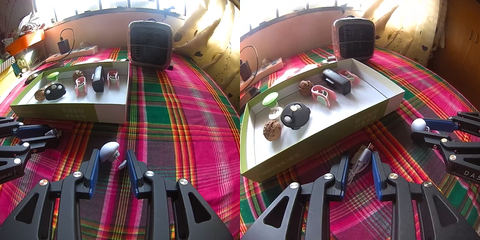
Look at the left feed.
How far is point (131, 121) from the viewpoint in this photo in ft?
0.526

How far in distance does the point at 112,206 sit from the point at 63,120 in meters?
0.144

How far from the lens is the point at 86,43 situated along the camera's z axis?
0.436 metres

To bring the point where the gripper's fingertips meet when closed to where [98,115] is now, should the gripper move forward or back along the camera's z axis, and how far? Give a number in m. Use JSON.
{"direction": "forward", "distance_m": 0.020}

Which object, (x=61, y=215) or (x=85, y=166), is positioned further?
(x=85, y=166)

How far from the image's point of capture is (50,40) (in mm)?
463

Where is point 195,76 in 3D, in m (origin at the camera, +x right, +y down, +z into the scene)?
(0.229, -0.132, 0.268)

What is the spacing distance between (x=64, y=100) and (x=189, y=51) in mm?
537

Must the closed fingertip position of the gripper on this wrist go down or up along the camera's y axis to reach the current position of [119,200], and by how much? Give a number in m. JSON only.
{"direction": "down", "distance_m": 0.040}

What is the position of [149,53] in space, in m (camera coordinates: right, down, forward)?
(0.076, -0.164, 0.239)

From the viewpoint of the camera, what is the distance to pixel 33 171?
0.109m

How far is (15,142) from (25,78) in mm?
369

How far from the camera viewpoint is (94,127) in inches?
6.16

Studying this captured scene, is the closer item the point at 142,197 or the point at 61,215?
the point at 61,215

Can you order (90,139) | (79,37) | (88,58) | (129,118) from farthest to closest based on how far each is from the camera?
(79,37)
(88,58)
(129,118)
(90,139)

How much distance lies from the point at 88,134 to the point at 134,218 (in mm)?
118

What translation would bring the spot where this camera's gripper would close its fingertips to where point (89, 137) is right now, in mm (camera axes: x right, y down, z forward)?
(-32, -18, 18)

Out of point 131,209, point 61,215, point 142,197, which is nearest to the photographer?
point 61,215

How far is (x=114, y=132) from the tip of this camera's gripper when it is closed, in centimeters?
3.2

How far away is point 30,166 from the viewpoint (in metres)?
0.113

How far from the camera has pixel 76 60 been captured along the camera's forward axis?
370 mm

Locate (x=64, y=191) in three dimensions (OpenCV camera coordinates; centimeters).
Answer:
(-3.4, 4.4, 5.4)

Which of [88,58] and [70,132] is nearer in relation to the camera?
[70,132]

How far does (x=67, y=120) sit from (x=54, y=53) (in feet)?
2.105

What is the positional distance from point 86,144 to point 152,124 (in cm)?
9.3

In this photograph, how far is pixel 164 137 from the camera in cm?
14.1

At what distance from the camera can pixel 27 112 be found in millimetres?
159
